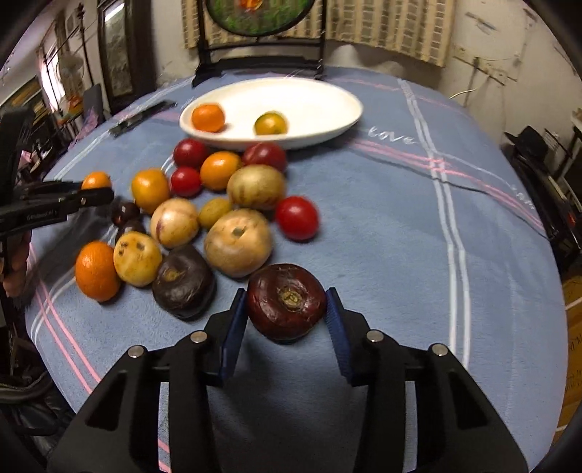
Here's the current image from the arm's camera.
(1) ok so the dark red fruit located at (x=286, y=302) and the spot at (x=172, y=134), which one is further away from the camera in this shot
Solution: The spot at (x=172, y=134).
